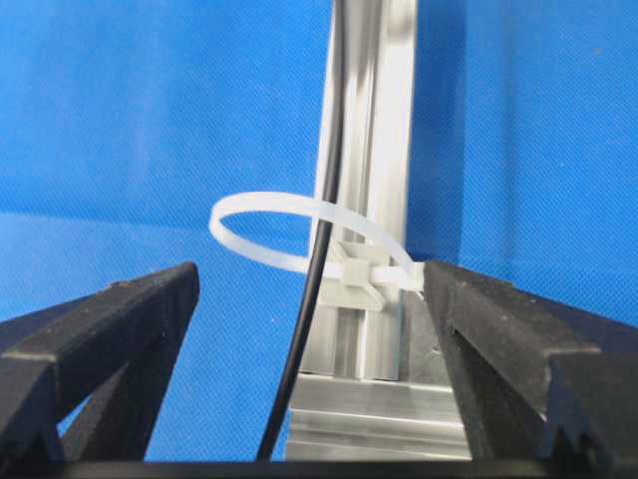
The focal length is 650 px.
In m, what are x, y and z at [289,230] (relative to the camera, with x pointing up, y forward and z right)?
(0.007, 0.232, -0.009)

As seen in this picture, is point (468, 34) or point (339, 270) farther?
point (468, 34)

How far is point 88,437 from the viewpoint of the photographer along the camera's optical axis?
107mm

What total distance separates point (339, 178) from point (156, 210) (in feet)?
0.237

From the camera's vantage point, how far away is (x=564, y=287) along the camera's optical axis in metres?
0.221

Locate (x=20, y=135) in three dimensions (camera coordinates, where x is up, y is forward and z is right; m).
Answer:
(0.043, 0.248, -0.113)

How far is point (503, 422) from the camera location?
12.0cm

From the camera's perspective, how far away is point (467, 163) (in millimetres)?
236

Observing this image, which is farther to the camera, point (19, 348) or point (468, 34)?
point (468, 34)

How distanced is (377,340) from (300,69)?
0.378 ft

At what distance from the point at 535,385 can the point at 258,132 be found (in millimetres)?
174

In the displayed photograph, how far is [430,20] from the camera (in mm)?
252

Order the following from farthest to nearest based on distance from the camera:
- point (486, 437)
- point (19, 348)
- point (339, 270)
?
point (339, 270)
point (486, 437)
point (19, 348)

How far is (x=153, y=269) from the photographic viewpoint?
23.0 centimetres

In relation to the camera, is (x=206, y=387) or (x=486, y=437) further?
(x=206, y=387)

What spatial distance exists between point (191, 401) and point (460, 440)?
3.48 inches

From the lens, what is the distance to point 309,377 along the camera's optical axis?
0.189 m

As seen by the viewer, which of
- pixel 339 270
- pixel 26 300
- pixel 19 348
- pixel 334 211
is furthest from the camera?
pixel 26 300

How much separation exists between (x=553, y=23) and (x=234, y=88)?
12.6 centimetres

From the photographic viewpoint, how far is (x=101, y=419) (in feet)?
0.365

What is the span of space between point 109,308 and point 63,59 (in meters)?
0.185

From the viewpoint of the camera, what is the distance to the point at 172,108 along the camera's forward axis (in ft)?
0.815

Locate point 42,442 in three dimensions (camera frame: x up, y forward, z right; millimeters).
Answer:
(-24, 79, -33)
